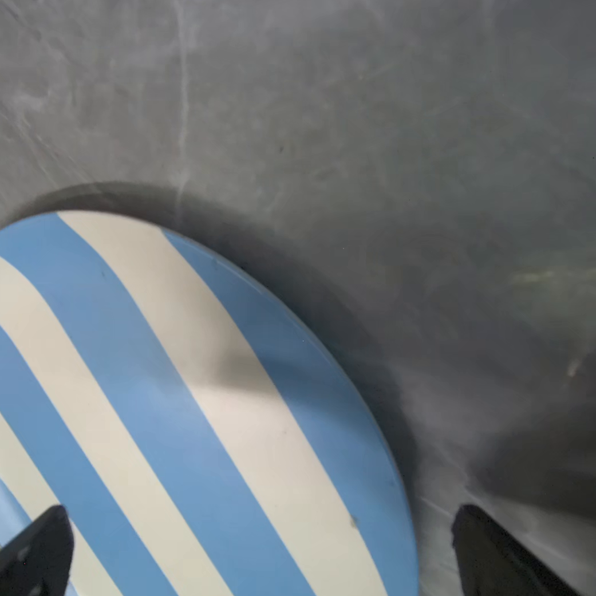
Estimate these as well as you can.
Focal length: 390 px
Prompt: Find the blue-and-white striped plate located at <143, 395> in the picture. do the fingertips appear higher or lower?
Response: lower

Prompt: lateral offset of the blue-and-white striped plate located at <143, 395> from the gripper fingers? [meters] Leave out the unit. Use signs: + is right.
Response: -0.043

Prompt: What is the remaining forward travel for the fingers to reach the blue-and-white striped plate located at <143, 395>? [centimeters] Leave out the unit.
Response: 4.4

